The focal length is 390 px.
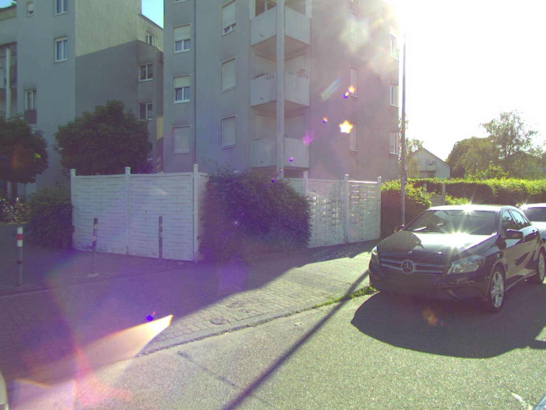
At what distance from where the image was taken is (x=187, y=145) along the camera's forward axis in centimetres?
2105

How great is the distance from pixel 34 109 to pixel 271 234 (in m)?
21.2

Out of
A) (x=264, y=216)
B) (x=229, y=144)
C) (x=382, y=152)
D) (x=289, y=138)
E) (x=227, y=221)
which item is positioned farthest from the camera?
(x=382, y=152)

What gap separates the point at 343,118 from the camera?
19.3 metres

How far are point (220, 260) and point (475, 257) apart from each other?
4.80 meters

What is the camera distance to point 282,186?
30.7 ft

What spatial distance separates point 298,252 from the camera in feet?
31.4

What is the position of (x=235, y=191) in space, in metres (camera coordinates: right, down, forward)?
(-0.81, -0.28, 8.29)

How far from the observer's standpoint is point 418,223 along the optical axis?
708cm

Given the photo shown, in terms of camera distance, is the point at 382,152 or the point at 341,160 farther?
the point at 382,152

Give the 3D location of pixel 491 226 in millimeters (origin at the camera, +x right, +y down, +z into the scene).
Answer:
(3879, 358, 7111)

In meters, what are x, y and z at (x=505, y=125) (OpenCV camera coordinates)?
(31.81, -10.45, 54.70)

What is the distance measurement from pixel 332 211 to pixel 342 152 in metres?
8.69

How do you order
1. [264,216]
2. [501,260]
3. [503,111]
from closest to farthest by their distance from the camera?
1. [501,260]
2. [264,216]
3. [503,111]

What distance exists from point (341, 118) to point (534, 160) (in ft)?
164

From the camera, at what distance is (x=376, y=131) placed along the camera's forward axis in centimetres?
2145

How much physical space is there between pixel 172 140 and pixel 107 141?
671 cm

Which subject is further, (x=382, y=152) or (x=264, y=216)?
(x=382, y=152)

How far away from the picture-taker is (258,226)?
870 cm

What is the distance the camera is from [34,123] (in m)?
23.1

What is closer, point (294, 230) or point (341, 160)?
point (294, 230)

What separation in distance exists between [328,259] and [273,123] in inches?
445

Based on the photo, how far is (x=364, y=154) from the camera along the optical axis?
67.7 feet
